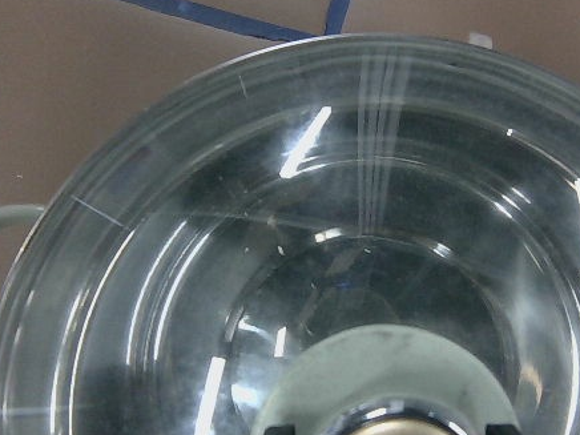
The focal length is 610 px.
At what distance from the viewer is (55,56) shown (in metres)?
0.334

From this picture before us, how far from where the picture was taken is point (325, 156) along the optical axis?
210 millimetres

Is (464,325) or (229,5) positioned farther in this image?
(229,5)

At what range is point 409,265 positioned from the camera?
223 millimetres

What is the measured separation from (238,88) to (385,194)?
6.4 cm

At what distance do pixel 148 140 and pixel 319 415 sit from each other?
0.326ft

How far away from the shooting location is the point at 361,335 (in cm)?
15.7

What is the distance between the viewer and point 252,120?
20.0 centimetres

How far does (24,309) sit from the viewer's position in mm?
196

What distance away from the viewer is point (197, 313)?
223mm

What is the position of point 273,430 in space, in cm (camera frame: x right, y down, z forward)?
(-0.4, 5.2, 15.1)

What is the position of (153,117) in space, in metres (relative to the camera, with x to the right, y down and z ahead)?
(-0.041, -0.030, 0.192)

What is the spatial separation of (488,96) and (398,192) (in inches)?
1.83

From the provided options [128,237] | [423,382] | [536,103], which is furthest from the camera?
[128,237]

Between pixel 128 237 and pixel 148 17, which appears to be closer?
pixel 128 237

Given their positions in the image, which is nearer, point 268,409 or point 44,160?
point 268,409

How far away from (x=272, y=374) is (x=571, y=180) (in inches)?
4.87

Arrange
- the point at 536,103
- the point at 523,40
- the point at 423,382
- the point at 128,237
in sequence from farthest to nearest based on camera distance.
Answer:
the point at 523,40 > the point at 128,237 > the point at 536,103 > the point at 423,382

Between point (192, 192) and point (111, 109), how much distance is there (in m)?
0.144

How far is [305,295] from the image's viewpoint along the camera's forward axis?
8.86 inches

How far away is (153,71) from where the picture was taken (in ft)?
1.081

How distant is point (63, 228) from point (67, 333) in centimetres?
3.4

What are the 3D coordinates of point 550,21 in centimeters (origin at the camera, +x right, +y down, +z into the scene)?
(13.7, -10.4, 31.6)
